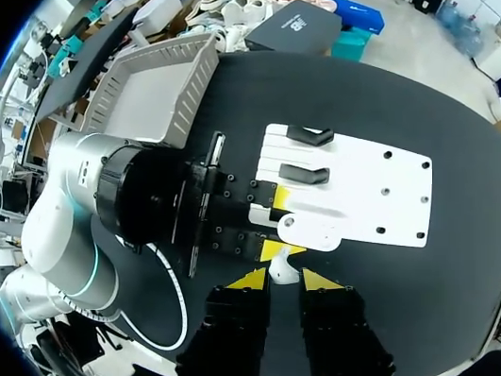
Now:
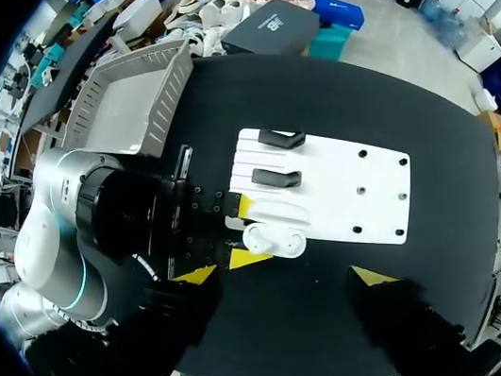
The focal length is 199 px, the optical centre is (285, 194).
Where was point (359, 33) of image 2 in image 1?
[379, 37]
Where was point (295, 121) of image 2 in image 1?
[320, 119]
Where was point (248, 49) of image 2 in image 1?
[271, 48]
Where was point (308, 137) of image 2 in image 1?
[335, 135]
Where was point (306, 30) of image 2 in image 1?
[328, 32]
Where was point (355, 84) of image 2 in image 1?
[380, 86]
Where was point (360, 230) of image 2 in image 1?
[384, 230]
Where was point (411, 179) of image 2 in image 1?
[433, 182]
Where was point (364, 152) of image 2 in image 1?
[389, 153]
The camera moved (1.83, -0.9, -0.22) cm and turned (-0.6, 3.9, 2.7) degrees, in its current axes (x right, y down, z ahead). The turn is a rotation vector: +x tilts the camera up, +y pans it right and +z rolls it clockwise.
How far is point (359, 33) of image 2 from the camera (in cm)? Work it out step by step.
In image 1: (379, 37)
Lens distortion: too large to triangulate
Estimated depth ≈ 124.3 cm
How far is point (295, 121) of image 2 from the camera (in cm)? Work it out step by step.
In image 1: (320, 119)
Lens distortion: too large to triangulate
Estimated depth ≈ 31.7 cm
